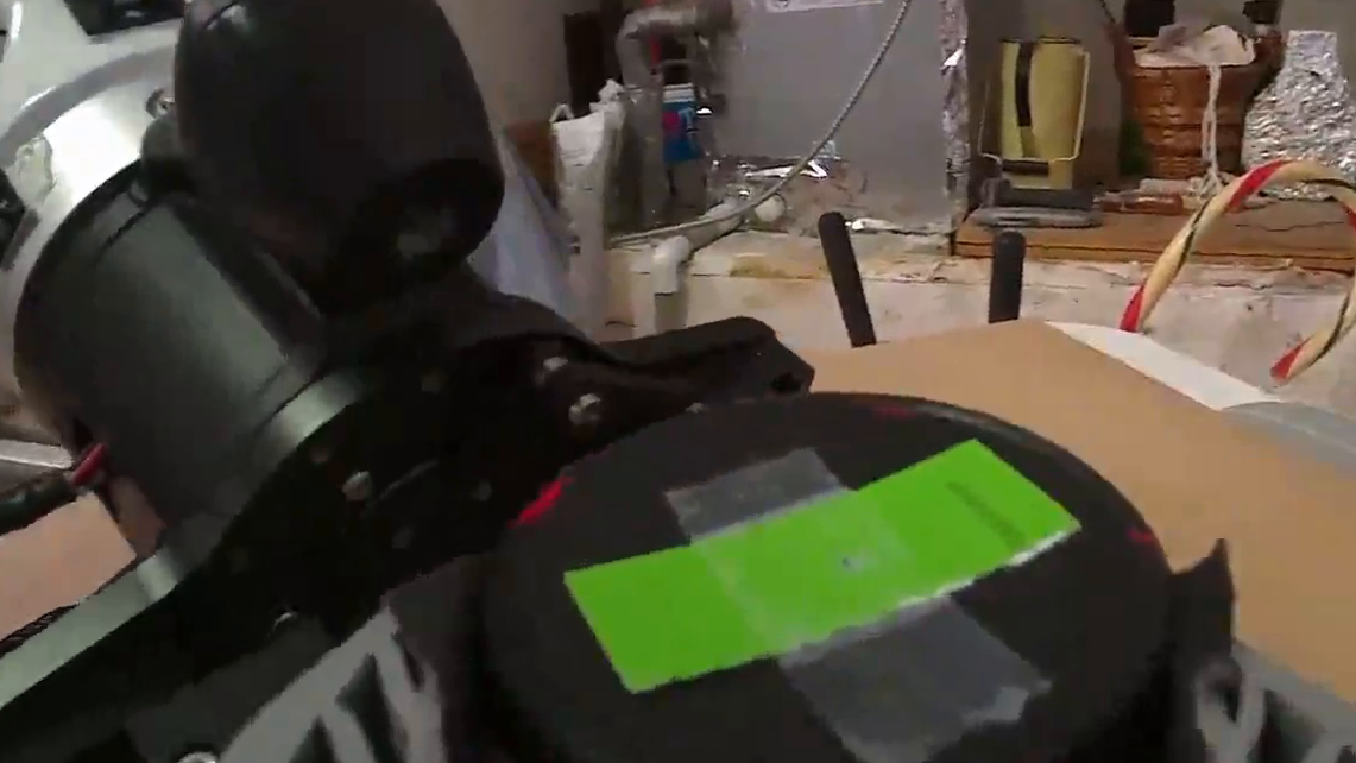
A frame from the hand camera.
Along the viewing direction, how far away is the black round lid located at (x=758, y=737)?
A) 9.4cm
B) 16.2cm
A
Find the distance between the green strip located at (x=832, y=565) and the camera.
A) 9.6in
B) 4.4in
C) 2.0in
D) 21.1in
B
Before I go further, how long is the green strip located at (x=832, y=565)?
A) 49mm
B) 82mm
A
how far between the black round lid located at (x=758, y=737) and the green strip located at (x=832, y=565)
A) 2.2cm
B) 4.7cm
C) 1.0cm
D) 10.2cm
A
